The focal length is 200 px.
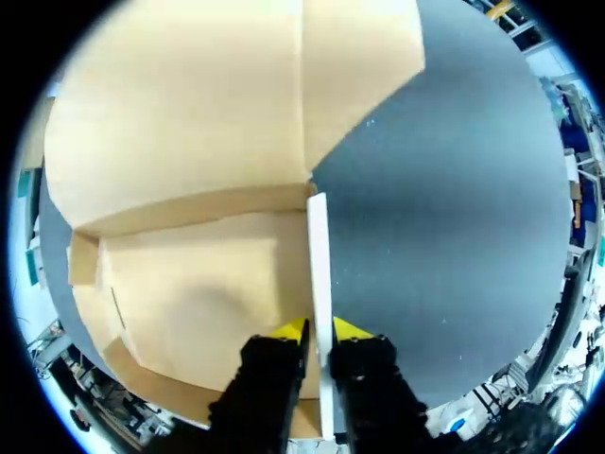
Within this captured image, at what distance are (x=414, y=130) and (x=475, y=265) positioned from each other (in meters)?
0.107

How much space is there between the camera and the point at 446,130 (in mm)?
99

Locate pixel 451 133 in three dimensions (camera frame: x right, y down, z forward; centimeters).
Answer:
(9.5, -7.6, 9.9)

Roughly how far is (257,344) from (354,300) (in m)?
0.063

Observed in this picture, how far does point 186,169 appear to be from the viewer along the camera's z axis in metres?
0.094

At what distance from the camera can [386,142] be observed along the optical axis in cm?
10.0

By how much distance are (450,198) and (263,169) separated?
117 mm

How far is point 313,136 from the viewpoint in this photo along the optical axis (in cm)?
9.9

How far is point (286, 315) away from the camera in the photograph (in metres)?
0.110

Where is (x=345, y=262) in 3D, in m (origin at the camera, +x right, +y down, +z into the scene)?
(0.016, 0.011, 0.110)

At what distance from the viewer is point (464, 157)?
0.335 feet

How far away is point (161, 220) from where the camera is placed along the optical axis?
0.097m

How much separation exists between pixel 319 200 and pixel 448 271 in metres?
0.107

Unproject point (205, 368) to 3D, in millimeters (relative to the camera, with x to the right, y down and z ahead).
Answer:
(-85, 97, 112)

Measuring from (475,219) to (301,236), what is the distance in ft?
0.406

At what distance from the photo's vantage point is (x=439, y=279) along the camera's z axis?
0.375ft

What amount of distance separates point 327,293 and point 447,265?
0.094 meters

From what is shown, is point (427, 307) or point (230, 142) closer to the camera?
point (230, 142)

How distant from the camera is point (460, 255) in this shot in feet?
0.369

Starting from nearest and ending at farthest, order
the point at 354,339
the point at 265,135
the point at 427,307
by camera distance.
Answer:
the point at 354,339 < the point at 265,135 < the point at 427,307

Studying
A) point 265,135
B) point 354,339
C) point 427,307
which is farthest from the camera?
point 427,307

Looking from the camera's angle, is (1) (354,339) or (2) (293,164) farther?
(2) (293,164)

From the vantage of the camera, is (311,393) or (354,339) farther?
(311,393)
